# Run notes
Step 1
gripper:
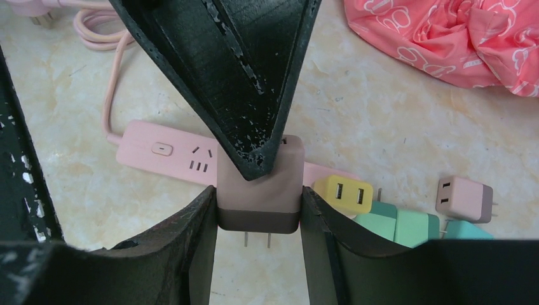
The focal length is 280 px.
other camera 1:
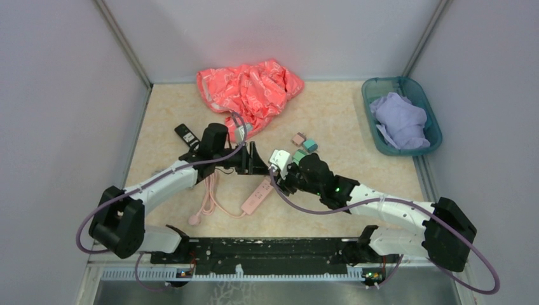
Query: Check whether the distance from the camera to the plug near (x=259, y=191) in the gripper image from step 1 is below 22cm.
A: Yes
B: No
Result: A
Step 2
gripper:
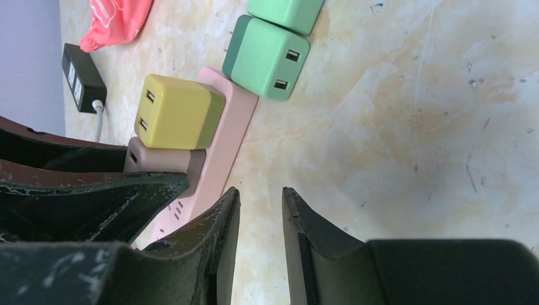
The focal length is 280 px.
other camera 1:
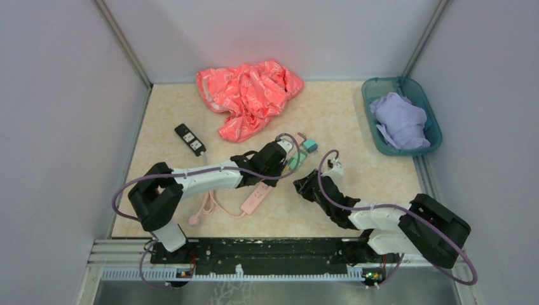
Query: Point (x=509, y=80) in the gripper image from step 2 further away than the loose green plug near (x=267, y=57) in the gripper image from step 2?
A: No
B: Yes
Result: A
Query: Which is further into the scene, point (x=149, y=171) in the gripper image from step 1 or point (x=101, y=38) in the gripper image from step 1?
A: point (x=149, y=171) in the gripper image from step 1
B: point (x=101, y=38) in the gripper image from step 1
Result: B
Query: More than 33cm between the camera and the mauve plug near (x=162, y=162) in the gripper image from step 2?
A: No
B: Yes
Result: A
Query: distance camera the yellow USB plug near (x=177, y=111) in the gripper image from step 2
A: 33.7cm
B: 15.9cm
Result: B
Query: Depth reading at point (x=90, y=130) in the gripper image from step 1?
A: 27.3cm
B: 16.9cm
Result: A
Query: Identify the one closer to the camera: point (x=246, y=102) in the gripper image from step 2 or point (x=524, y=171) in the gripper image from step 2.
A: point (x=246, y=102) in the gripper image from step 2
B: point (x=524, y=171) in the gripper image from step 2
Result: B
